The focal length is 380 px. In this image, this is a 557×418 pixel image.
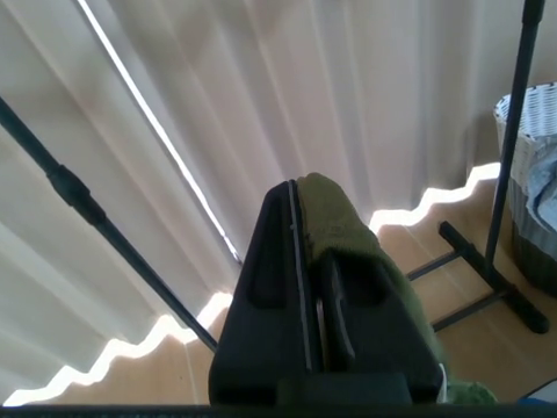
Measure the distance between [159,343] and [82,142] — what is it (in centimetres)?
75.3

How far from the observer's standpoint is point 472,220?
122.4 cm

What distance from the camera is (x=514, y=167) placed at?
2.811ft

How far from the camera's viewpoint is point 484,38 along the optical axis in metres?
0.955

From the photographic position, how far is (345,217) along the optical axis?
11.0 cm

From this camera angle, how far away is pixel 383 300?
85 mm

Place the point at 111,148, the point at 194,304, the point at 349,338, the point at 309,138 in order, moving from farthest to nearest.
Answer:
the point at 194,304 > the point at 309,138 > the point at 111,148 > the point at 349,338

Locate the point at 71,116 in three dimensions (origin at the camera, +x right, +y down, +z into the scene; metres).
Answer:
(-0.409, -0.182, 0.741)

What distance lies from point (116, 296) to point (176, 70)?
68.1cm

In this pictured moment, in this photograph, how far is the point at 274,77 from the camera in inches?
32.95

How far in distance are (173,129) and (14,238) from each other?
42.8 centimetres

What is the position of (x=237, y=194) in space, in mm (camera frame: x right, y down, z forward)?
(-109, -39, 995)

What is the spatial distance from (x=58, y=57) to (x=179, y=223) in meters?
0.470

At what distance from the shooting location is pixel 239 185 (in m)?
0.985

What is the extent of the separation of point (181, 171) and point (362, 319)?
819 millimetres

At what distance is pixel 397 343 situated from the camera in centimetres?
7.5

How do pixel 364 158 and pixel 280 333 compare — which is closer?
pixel 280 333

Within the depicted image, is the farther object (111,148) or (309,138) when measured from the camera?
(309,138)

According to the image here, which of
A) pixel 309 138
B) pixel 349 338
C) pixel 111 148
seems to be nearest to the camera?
pixel 349 338

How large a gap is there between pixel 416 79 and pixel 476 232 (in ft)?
1.781

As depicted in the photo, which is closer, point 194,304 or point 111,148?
point 111,148

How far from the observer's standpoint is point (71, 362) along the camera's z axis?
3.853 feet

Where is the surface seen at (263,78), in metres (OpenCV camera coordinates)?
(-0.033, -0.282, 0.819)
